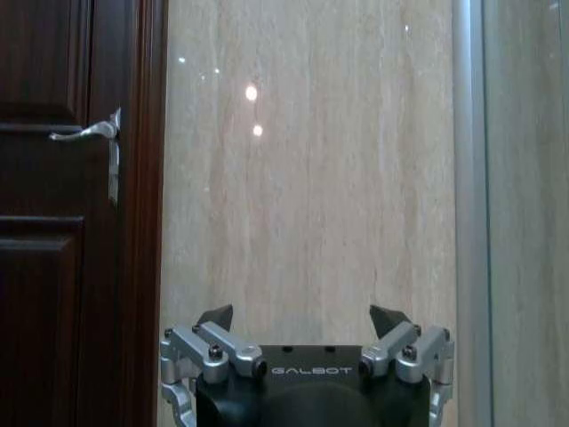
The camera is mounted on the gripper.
Could you estimate how far the spot at pixel x=255, y=169 is from the camera? Answer in meters.
Approximately 0.493 m.
Could you work out the distance between the spot at pixel x=227, y=104 and the spot at pixel x=468, y=91? Answer in meters.
Approximately 0.414 m.
Say the depth of the spot at pixel x=345, y=45. Answer in meters.
Approximately 0.514 m.
